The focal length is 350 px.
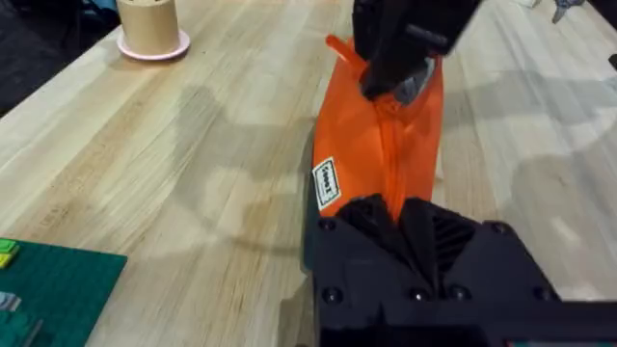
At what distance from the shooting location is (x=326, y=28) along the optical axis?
0.508 m

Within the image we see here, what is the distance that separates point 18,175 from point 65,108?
86 mm

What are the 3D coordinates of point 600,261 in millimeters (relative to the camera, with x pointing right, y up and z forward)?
(238, -69, 284)

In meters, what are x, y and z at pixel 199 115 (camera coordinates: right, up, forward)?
(-0.106, 0.062, 0.349)

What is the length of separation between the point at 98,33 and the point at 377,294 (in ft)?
7.679

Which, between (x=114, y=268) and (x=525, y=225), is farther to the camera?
(x=525, y=225)

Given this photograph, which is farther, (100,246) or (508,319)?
(100,246)

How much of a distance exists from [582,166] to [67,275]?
468mm

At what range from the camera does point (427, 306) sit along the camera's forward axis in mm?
89

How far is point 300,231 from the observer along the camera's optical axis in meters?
0.271

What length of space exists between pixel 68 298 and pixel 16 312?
0.073m

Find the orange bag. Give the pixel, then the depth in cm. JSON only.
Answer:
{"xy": [371, 145], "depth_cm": 22.5}

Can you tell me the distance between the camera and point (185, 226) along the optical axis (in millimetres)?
263

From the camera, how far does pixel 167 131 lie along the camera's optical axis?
328 millimetres

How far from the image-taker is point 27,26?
1.931m

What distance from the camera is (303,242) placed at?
10.44 inches

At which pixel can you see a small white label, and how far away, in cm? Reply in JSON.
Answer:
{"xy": [328, 183], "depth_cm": 24.5}

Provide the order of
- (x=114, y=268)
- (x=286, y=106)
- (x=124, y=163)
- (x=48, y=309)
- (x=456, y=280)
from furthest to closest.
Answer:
(x=286, y=106)
(x=124, y=163)
(x=114, y=268)
(x=48, y=309)
(x=456, y=280)

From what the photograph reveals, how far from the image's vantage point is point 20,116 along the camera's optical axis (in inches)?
12.58
